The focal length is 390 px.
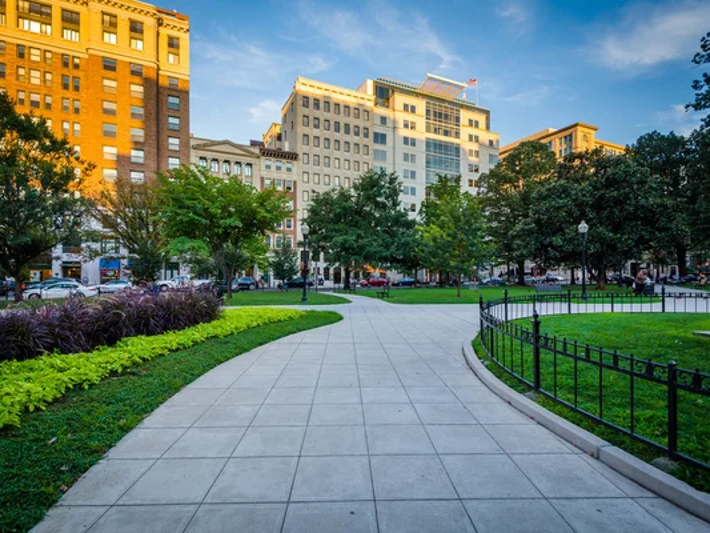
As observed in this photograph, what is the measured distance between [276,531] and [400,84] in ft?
284

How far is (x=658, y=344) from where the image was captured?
879cm

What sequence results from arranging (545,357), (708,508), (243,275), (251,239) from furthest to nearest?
(243,275)
(251,239)
(545,357)
(708,508)

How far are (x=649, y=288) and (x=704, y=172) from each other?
87.6 ft

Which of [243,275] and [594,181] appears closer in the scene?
[594,181]

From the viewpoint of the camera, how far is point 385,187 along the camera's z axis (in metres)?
40.9

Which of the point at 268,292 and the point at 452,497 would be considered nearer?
the point at 452,497

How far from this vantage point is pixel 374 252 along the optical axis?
122 ft

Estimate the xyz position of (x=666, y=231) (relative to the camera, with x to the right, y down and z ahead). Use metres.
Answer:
(25.89, -2.94, 33.07)

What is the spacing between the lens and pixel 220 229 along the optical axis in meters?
22.0

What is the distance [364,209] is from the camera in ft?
133

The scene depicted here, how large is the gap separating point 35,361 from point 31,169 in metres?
23.5

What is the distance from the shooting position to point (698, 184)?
39.7m

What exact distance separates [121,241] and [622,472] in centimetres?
4069

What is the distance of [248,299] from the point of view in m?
26.3

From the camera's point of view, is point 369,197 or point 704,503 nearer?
point 704,503

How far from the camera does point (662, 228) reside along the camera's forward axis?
33.2m

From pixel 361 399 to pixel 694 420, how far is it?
4011mm

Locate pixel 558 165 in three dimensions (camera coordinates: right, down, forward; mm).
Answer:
(20437, -10110, 39765)

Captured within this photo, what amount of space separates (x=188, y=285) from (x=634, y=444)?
13140 mm

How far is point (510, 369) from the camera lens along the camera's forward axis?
681 cm

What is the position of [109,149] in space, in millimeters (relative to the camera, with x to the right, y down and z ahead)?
(-30430, -14471, 48237)

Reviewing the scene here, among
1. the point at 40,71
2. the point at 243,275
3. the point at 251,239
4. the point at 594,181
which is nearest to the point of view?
the point at 251,239
